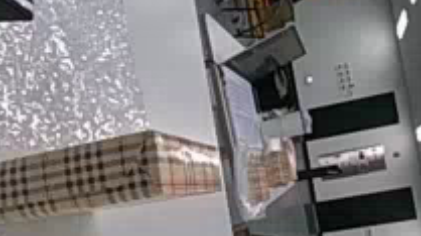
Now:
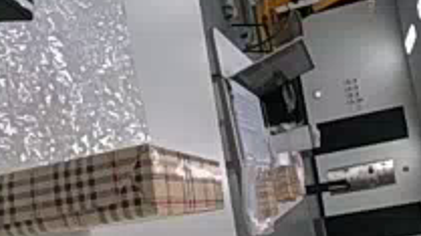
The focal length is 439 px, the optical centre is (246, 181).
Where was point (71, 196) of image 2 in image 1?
[81, 179]
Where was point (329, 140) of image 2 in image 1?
[320, 125]
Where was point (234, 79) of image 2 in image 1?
[226, 65]
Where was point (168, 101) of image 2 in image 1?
[163, 88]
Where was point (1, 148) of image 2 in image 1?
[11, 133]
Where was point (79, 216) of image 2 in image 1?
[89, 198]
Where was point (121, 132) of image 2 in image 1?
[121, 118]
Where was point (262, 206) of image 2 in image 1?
[254, 191]
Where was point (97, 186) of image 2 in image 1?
[105, 169]
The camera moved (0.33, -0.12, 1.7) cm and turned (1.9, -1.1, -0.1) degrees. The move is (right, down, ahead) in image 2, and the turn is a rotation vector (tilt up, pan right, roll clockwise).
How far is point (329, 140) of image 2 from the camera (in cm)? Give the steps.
Same point in image 1: (320, 125)
Lens distortion: small
Corrected for the turn = (320, 125) rotated by (-1.9, 1.1, 0.1) degrees = (328, 140)
Disparity in x = 328 - 329 = -1 px, too small to triangulate
Depth by eye: about 1062.4 cm
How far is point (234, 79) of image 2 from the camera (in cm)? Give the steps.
Same point in image 1: (226, 65)
Lens distortion: small
Corrected for the turn = (226, 65) rotated by (-1.9, 1.1, 0.1) degrees = (235, 80)
Disparity in x = 235 - 234 = 1 px, too small to triangulate
Depth by eye: about 126.0 cm
